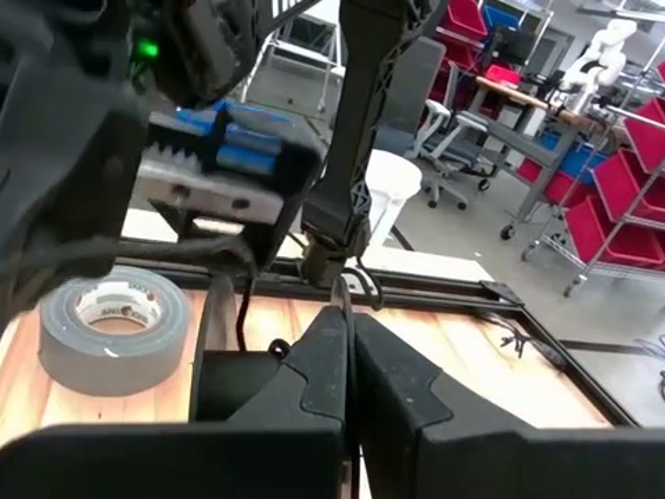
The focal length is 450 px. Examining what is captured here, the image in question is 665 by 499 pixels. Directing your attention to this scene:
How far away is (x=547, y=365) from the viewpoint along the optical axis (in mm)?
682

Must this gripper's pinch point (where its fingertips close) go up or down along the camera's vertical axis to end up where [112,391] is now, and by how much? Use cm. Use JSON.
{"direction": "down", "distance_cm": 10.8}

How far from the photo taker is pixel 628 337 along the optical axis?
2.775 meters

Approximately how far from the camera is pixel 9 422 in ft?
1.109

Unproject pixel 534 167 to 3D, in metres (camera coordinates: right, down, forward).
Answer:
(1.581, -0.650, 3.622)

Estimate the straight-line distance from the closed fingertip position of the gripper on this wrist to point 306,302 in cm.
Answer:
50.8

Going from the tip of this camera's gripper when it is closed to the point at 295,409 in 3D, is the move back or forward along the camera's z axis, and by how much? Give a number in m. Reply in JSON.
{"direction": "back", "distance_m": 0.049}

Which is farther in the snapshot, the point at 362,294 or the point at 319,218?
the point at 362,294

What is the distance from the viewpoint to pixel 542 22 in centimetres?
454.2

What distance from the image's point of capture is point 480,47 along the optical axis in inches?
162.43

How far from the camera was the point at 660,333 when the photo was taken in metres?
2.995

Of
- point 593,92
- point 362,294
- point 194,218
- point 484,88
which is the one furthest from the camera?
point 484,88

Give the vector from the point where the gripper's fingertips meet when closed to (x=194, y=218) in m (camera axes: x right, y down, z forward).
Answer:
(-0.052, -0.030, 0.043)

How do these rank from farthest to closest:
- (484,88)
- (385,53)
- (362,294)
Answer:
(484,88) → (362,294) → (385,53)

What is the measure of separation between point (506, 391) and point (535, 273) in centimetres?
282.7

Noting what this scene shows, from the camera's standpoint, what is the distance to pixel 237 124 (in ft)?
0.449

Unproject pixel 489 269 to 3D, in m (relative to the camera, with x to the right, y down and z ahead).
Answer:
(1.010, 0.130, 2.956)

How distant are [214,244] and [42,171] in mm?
71

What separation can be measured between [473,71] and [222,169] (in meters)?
4.302

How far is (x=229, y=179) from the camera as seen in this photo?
14.3cm

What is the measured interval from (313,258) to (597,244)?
2.869 m

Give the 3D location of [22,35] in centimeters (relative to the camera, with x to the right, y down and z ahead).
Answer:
(-7.7, -5.3, 10.6)

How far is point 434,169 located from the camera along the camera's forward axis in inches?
153.66

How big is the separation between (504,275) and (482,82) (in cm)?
181.6

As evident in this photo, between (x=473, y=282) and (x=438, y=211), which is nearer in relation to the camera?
(x=473, y=282)

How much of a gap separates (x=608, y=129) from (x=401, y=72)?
1.464 metres

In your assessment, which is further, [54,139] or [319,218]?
[319,218]
